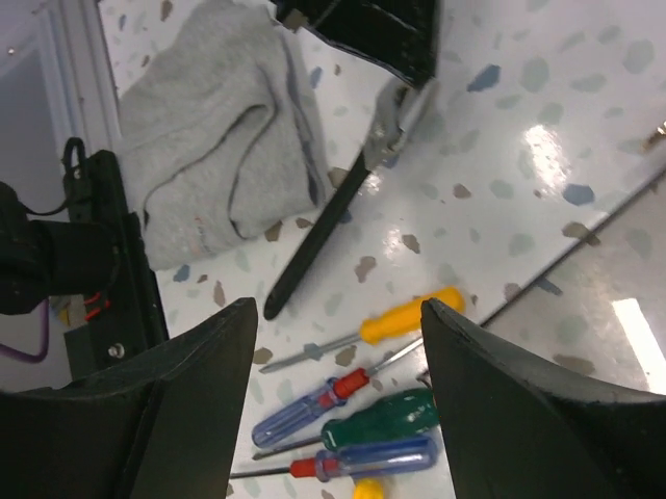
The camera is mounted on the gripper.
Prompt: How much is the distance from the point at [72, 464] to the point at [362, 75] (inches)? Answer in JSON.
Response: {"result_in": 11.0}

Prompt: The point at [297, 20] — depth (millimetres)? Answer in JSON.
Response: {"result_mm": 152}

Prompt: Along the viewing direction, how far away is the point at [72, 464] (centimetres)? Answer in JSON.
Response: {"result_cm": 5.3}

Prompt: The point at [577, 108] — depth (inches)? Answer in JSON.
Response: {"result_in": 9.0}

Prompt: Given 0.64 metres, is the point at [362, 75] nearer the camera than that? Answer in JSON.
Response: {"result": true}

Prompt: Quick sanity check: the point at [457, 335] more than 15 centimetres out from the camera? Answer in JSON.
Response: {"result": false}

